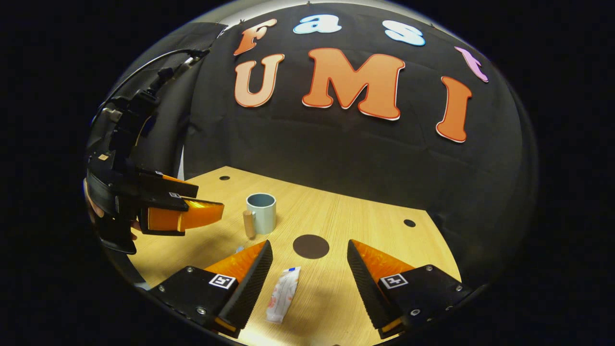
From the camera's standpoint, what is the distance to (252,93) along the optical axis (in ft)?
1.89

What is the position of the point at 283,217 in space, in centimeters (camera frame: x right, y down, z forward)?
(-8.5, 14.6, 46.8)

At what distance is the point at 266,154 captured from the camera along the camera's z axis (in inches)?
27.42

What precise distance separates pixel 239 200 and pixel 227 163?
43.1cm

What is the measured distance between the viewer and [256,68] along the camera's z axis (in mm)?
509

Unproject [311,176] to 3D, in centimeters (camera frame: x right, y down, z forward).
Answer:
(0.8, -0.6, 66.9)

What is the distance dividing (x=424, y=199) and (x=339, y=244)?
443mm

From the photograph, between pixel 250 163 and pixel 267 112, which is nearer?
pixel 267 112

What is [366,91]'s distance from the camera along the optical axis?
41.7cm

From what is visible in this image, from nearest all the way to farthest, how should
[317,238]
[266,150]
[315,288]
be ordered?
[315,288]
[317,238]
[266,150]

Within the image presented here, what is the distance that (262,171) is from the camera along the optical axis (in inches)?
29.68

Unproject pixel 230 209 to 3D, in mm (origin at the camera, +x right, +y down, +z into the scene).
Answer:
(-266, 124, 456)

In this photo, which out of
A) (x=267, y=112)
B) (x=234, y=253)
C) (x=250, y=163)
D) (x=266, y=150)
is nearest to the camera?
(x=234, y=253)

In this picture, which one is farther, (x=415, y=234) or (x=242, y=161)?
(x=242, y=161)

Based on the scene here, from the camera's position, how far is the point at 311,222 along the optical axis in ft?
1.52

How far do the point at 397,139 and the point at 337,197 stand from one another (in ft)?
1.18

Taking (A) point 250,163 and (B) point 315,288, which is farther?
(A) point 250,163

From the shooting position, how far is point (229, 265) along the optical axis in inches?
3.45

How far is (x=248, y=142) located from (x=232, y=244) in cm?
56.3

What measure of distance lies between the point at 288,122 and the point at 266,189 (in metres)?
0.33

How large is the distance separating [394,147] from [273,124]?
1.644 ft

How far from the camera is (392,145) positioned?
0.48m

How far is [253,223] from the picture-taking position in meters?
0.33
